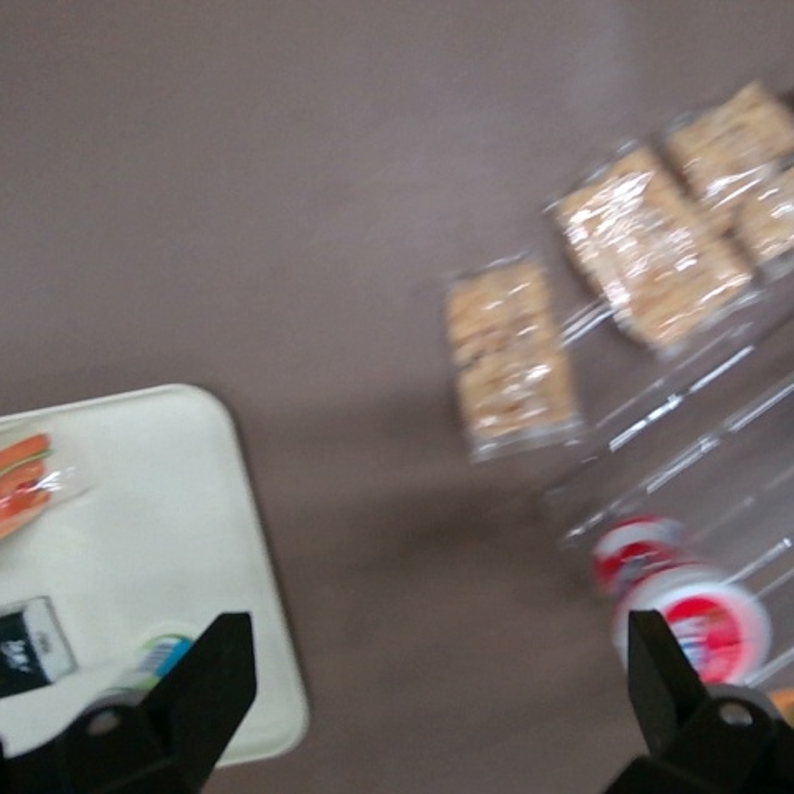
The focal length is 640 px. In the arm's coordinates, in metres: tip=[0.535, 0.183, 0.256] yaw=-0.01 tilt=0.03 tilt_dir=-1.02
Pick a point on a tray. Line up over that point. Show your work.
Tray: pixel (149, 513)
Spot straight below the gripper: (465, 433)
Offset right in the picture ≈ -0.210 m
Offset up in the picture ≈ -0.060 m
Picture right, in the arm's axes = (cos(yaw), sin(yaw)) = (cos(-0.01), sin(-0.01)) = (1.000, -0.010)
Picture up, in the arm's axes = (-sin(yaw), cos(yaw)) = (0.010, 1.000)
Move = offset right × picture right + offset up × picture up = -0.210 × (1.000, -0.010) + (-0.060) × (0.010, 1.000) = (-0.211, -0.058) m
Goal = tip + move = (0.535, 0.183) + (-0.211, -0.058) = (0.324, 0.125) m
Length of the move = √((-0.211)² + (-0.058)²) = 0.219 m
Lined up to begin with (within 0.02 m)? 0.219 ≥ 0.02, so no
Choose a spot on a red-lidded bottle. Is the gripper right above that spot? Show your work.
Red-lidded bottle: pixel (695, 622)
Spot straight below the gripper: (465, 433)
Offset right in the picture ≈ 0.095 m
Offset up in the picture ≈ -0.056 m
Picture right, in the arm's axes = (cos(yaw), sin(yaw)) = (cos(-0.01), sin(-0.01)) = (1.000, -0.010)
Picture up, in the arm's axes = (-sin(yaw), cos(yaw)) = (0.010, 1.000)
Move = offset right × picture right + offset up × picture up = 0.095 × (1.000, -0.010) + (-0.056) × (0.010, 1.000) = (0.094, -0.057) m
Goal = tip + move = (0.535, 0.183) + (0.094, -0.057) = (0.629, 0.126) m
Length of the move = √(0.094² + (-0.057)²) = 0.110 m
Lined up (within 0.02 m)? 0.110 ≥ 0.02, so no
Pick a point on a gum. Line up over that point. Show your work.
Gum: pixel (149, 659)
Spot straight below the gripper: (465, 433)
Offset right in the picture ≈ -0.209 m
Offset up in the picture ≈ -0.150 m
Picture right, in the arm's axes = (cos(yaw), sin(yaw)) = (cos(-0.01), sin(-0.01)) = (1.000, -0.010)
Picture up, in the arm's axes = (-sin(yaw), cos(yaw)) = (0.010, 1.000)
Move = offset right × picture right + offset up × picture up = -0.209 × (1.000, -0.010) + (-0.150) × (0.010, 1.000) = (-0.210, -0.148) m
Goal = tip + move = (0.535, 0.183) + (-0.210, -0.148) = (0.325, 0.035) m
Length of the move = √((-0.210)² + (-0.148)²) = 0.257 m
Lined up to begin with (within 0.02 m)? 0.257 ≥ 0.02, so no
